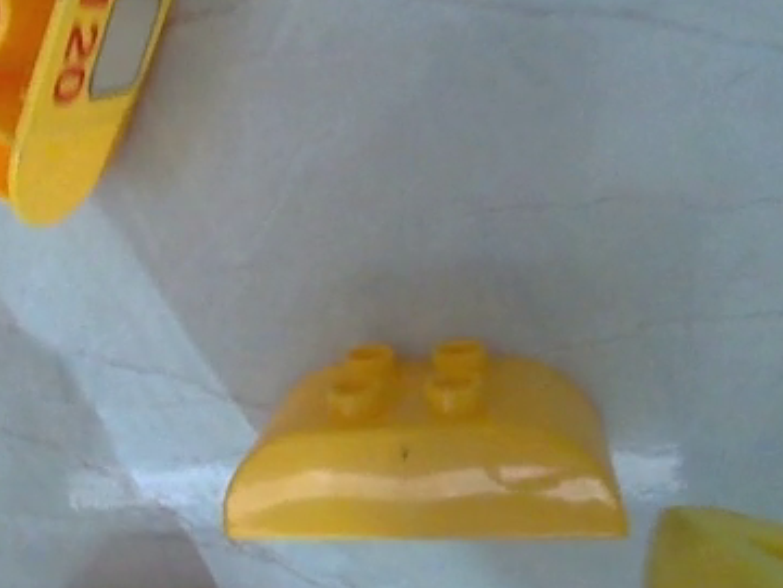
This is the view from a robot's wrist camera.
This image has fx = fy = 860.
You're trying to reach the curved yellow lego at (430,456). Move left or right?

Right

